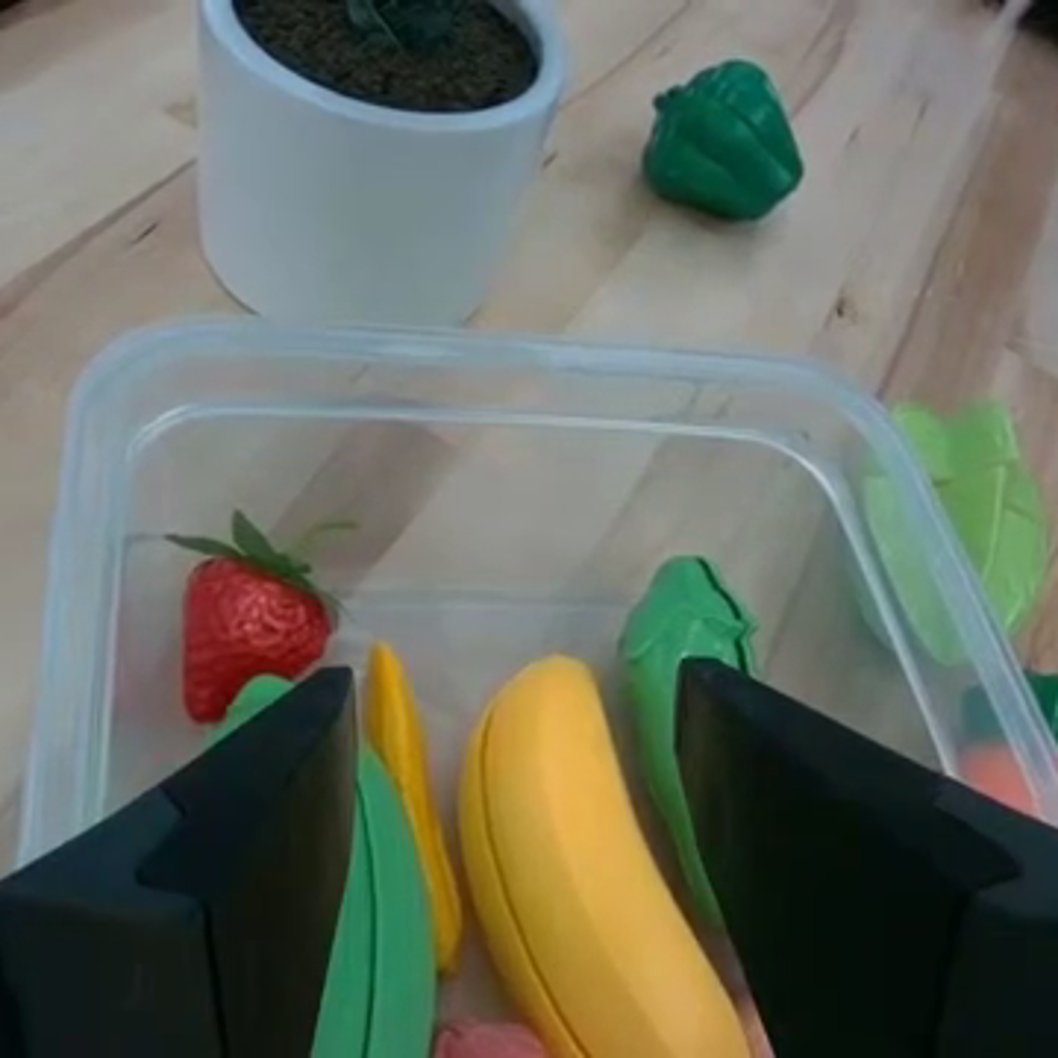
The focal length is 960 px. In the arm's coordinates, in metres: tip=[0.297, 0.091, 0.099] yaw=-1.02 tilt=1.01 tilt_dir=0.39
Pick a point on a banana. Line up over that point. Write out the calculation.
Banana: pixel (601, 959)
Where the gripper would land: (397, 874)
Error right in the picture ≈ 0.037 m
Error up in the picture ≈ -0.011 m
Picture right, in the arm's axes = (cos(yaw), sin(yaw)) = (cos(-1.02), sin(-1.02)) = (0.523, -0.852)
Picture up, in the arm's axes = (-sin(yaw), cos(yaw)) = (0.852, 0.523)
Move = error right * picture right + error up * picture up = 0.037 * (0.523, -0.852) + (-0.011) * (0.852, 0.523) = (0.010, -0.037) m
Goal = tip + move = (0.297, 0.091) + (0.010, -0.037) = (0.307, 0.054) m
Distance to move = sqrt(0.010^2 + (-0.037)^2) = 0.038 m
Lined up to begin with (within 0.02 m)? 0.038 >= 0.02, so no
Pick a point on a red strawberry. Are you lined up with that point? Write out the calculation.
Red strawberry: pixel (260, 612)
Where the gripper would land: (397, 874)
Error right in the picture ≈ -0.027 m
Error up in the picture ≈ 0.051 m
Picture right, in the arm's axes = (cos(yaw), sin(yaw)) = (cos(-1.02), sin(-1.02)) = (0.523, -0.852)
Picture up, in the arm's axes = (-sin(yaw), cos(yaw)) = (0.852, 0.523)
Move = error right * picture right + error up * picture up = -0.027 * (0.523, -0.852) + 0.051 * (0.852, 0.523) = (0.029, 0.050) m
Goal = tip + move = (0.297, 0.091) + (0.029, 0.050) = (0.326, 0.141) m
Distance to move = sqrt(0.029^2 + 0.050^2) = 0.058 m
Lined up (within 0.02 m)? 0.058 >= 0.02, so no
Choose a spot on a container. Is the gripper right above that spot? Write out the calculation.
Container: pixel (724, 439)
Where the gripper would land: (397, 874)
Error right in the picture ≈ 0.068 m
Error up in the picture ≈ 0.094 m
Picture right, in the arm's axes = (cos(yaw), sin(yaw)) = (cos(-1.02), sin(-1.02)) = (0.523, -0.852)
Picture up, in the arm's axes = (-sin(yaw), cos(yaw)) = (0.852, 0.523)
Move = error right * picture right + error up * picture up = 0.068 * (0.523, -0.852) + 0.094 * (0.852, 0.523) = (0.116, -0.009) m
Goal = tip + move = (0.297, 0.091) + (0.116, -0.009) = (0.413, 0.082) m
Distance to move = sqrt(0.116^2 + (-0.009)^2) = 0.116 m
Lined up (within 0.02 m)? 0.116 >= 0.02, so no
